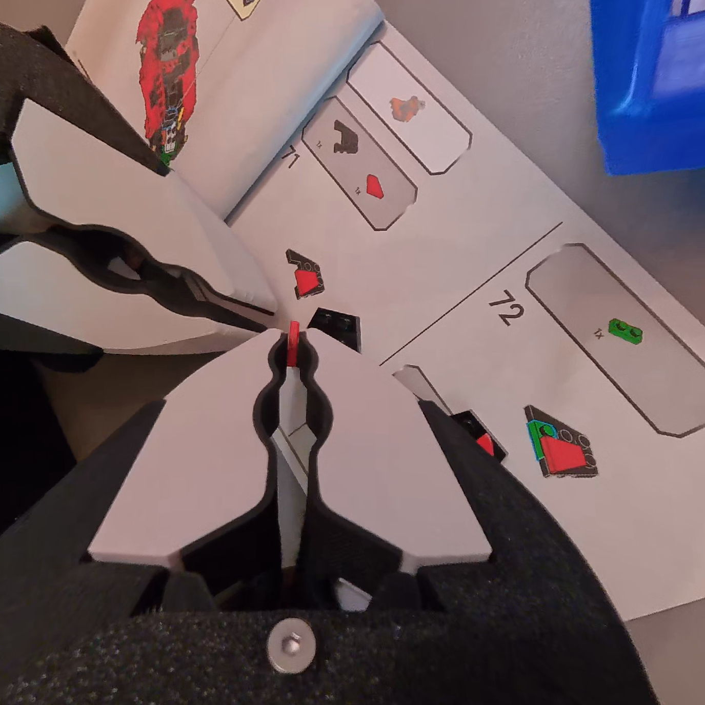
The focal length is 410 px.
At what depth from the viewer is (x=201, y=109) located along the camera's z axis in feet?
0.587

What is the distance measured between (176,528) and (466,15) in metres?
0.165

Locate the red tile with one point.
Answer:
[293,343]

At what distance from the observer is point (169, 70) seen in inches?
7.59

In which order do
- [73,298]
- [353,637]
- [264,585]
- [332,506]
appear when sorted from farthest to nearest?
[264,585] → [73,298] → [332,506] → [353,637]

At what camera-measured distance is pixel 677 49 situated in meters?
0.073

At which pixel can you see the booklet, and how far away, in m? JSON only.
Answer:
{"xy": [420, 295], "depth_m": 0.143}

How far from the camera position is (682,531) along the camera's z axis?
11.3 cm

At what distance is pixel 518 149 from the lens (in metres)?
0.130

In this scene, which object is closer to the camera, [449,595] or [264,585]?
[449,595]

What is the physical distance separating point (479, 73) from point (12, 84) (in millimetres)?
135

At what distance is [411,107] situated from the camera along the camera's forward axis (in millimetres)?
144

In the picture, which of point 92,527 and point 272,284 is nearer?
point 92,527

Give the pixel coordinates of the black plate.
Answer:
(337, 327)

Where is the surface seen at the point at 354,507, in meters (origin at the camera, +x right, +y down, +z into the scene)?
(-0.001, 0.027, 0.071)

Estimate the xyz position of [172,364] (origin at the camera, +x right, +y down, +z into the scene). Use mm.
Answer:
(-92, 6, 197)

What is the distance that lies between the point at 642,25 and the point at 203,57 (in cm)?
17.7

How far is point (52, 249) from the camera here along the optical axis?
11.7 cm

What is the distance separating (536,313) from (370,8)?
0.115m

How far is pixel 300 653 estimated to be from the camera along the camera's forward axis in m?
0.051
